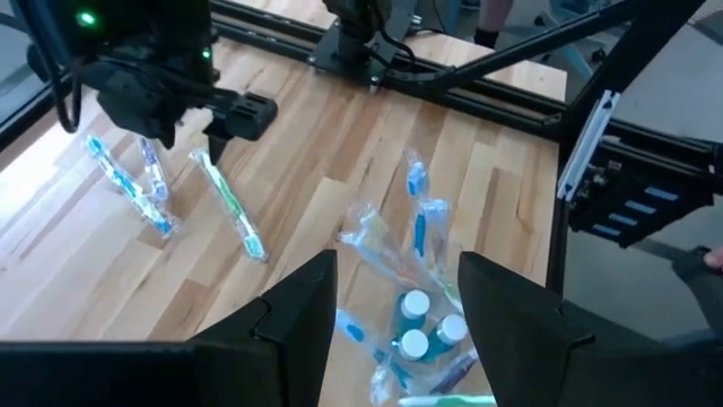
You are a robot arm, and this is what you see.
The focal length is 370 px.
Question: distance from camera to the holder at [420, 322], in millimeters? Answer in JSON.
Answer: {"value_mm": 337}

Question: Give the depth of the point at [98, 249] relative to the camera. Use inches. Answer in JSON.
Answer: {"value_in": 16.8}

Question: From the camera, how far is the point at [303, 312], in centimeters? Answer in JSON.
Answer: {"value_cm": 6.8}

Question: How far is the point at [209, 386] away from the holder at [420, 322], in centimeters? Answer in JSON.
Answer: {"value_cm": 32.0}

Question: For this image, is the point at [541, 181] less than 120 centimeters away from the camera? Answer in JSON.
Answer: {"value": true}

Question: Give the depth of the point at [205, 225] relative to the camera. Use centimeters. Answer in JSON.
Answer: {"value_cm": 45.4}

